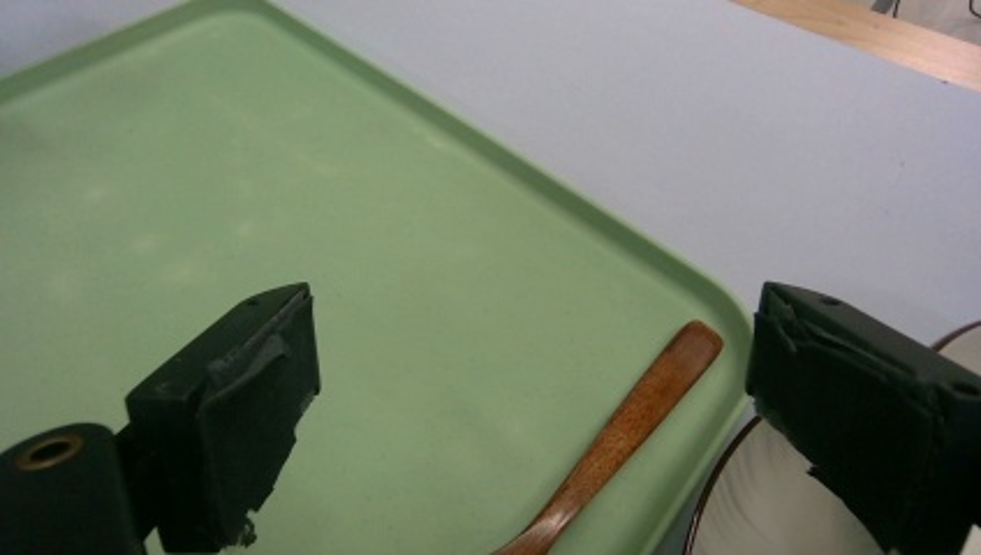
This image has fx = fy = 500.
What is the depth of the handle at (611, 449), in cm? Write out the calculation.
Physical size ≈ 1.2 cm
Opposite edges: (597, 436), (626, 462)
Size in the image = √((626 - 597)² + (462 - 436)²) = 39 px
Distance = focal length × physical size / size in the image = 500 × 1.2 / 39 = 15.4 cm
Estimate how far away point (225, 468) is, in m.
0.064
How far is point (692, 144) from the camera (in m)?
0.262
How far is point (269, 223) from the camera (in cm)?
22.7
